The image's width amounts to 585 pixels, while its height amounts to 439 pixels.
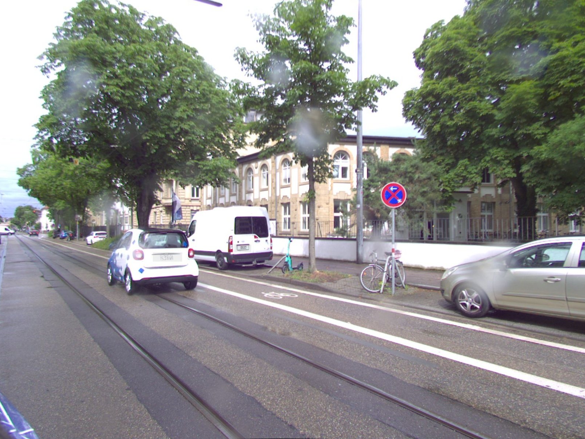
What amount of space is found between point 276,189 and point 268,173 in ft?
6.24

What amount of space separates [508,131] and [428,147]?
4.02 m

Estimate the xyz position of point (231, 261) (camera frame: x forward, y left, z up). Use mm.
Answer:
(13401, 2232, -1509)

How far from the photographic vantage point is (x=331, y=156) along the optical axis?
1104 cm

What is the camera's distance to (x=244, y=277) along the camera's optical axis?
1223cm

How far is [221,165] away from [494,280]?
1713cm

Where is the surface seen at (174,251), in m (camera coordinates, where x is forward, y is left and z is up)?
(7.67, 2.50, -0.66)

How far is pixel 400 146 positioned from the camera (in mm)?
27243

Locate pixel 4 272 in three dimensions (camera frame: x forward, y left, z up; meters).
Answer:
(13.16, 10.55, -1.88)

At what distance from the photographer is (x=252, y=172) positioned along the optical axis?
34134 millimetres

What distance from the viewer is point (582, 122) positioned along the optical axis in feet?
48.2

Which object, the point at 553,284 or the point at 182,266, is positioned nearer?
the point at 553,284

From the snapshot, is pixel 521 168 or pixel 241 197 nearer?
pixel 521 168

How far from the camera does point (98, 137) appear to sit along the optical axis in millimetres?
28889

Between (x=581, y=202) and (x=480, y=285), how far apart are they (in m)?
13.1

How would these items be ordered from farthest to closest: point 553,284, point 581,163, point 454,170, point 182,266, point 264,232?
point 454,170 > point 581,163 > point 264,232 > point 182,266 > point 553,284

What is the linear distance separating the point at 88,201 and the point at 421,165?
4383 centimetres

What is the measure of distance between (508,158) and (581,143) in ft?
12.8

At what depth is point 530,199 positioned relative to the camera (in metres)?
19.9

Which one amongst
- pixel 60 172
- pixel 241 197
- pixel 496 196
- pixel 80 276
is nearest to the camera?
pixel 80 276

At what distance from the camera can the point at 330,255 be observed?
16.5 metres

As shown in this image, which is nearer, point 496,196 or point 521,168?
point 521,168

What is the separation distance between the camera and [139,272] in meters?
7.71
